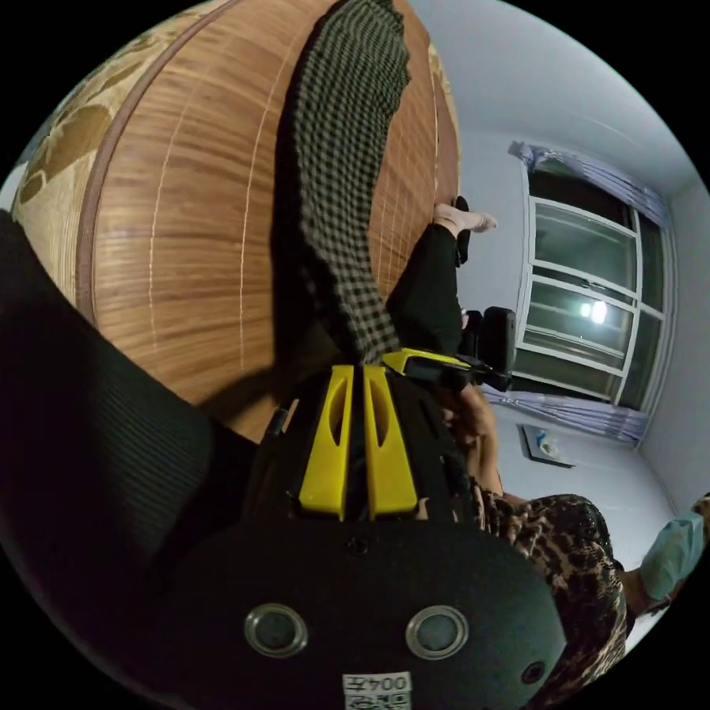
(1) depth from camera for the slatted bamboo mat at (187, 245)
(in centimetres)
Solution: 11
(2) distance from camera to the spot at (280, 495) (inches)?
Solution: 2
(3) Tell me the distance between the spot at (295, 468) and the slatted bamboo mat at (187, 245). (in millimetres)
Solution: 145
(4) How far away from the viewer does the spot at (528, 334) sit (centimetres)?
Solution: 188
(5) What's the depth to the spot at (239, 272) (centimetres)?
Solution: 15
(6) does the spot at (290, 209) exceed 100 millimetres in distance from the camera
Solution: yes
